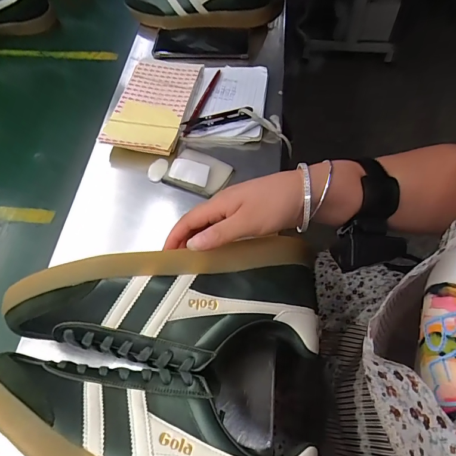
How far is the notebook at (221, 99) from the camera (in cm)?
54.1
